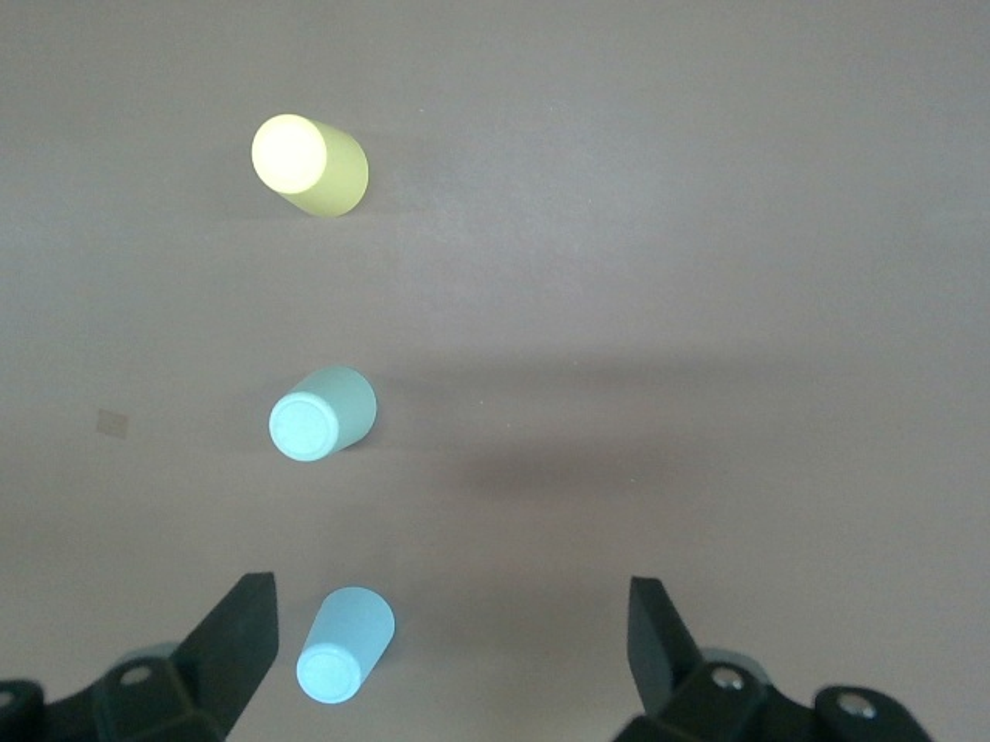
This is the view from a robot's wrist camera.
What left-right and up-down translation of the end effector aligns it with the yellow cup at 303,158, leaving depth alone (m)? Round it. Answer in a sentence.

In the wrist camera view, aligning the jaws with the yellow cup at 303,158 takes a move of 0.13 m left and 0.18 m up.

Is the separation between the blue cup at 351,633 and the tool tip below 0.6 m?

Yes.

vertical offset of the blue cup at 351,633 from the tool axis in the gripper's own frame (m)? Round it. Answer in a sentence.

The TCP, moving up or down in gripper coordinates to center on the blue cup at 351,633, needs to go 0.21 m down.

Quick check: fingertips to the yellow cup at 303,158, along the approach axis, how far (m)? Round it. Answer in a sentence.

Along where the gripper points, the separation between its tips and the yellow cup at 303,158 is 0.29 m.

